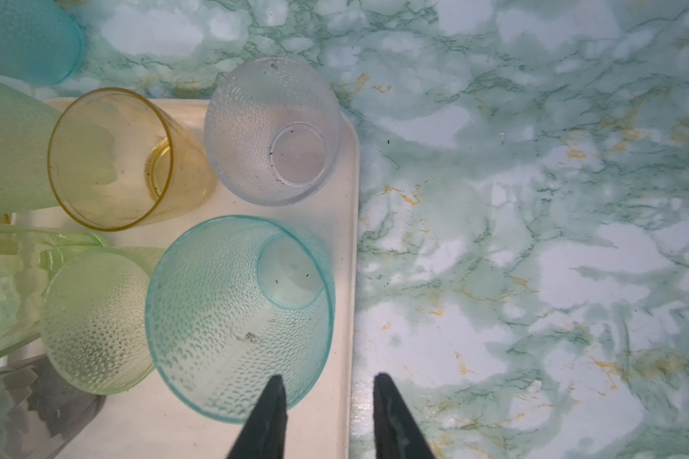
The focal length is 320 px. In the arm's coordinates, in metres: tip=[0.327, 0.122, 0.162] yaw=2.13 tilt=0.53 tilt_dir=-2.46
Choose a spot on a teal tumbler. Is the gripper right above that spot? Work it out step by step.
Teal tumbler: pixel (264, 284)
Spot straight below the gripper: (337, 290)
Gap right in the image ~ -0.055 m
Gap up in the image ~ 0.004 m
Image right, in the arm's axes = (cos(yaw), sin(yaw)) = (cos(2.13), sin(2.13)) = (-0.531, 0.848)
Image up, in the arm's axes = (-sin(yaw), cos(yaw)) = (-0.848, -0.531)
Move = gap right * image right + gap up * image up = -0.055 * (-0.531, 0.848) + 0.004 * (-0.848, -0.531) = (0.026, -0.049) m
Target = tip + move = (0.327, 0.122) + (0.026, -0.049) = (0.353, 0.073) m
Distance to move = sqrt(0.026**2 + (-0.049)**2) = 0.055 m
Lined up (within 0.02 m)? 0.055 >= 0.02, so no
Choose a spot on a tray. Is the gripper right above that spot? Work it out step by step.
Tray: pixel (149, 453)
Spot straight below the gripper: (337, 290)
Gap right in the image ~ -0.149 m
Gap up in the image ~ -0.120 m
Image right, in the arm's axes = (cos(yaw), sin(yaw)) = (cos(2.13), sin(2.13)) = (-0.531, 0.848)
Image up, in the arm's axes = (-sin(yaw), cos(yaw)) = (-0.848, -0.531)
Move = gap right * image right + gap up * image up = -0.149 * (-0.531, 0.848) + (-0.120) * (-0.848, -0.531) = (0.181, -0.063) m
Target = tip + move = (0.327, 0.122) + (0.181, -0.063) = (0.508, 0.059) m
Distance to move = sqrt(0.181**2 + (-0.063)**2) = 0.192 m
Lined up (within 0.02 m)? 0.192 >= 0.02, so no
